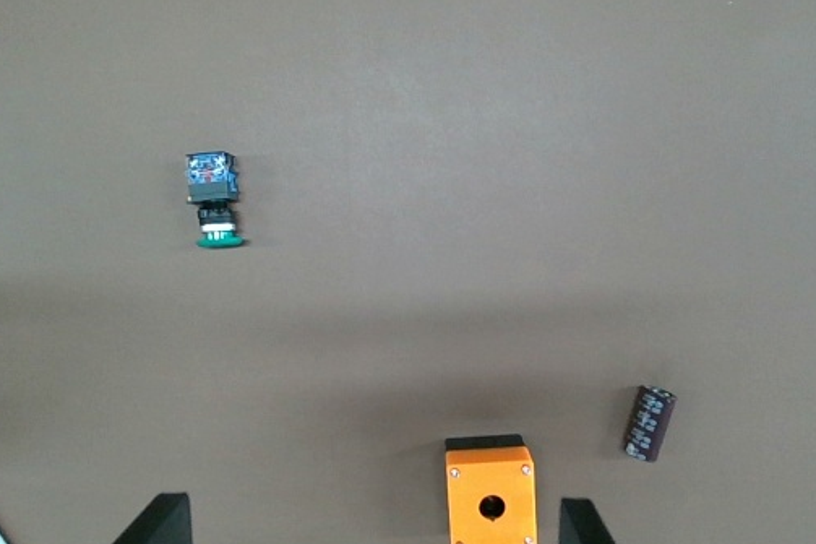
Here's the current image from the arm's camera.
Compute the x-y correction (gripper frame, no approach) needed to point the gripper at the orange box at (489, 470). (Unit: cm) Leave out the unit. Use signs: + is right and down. 6.9, 13.4
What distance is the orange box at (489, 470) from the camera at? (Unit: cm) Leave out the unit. 52.1
